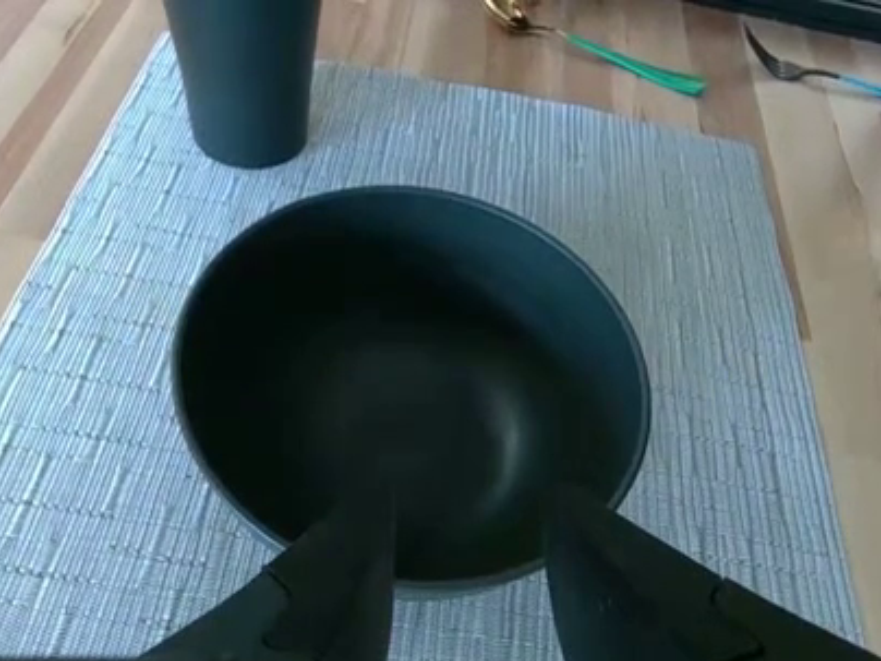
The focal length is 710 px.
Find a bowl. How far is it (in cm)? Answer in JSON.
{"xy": [413, 393], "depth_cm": 29.2}
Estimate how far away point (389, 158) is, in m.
0.388
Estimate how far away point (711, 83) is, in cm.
47.6
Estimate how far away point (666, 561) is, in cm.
7.8
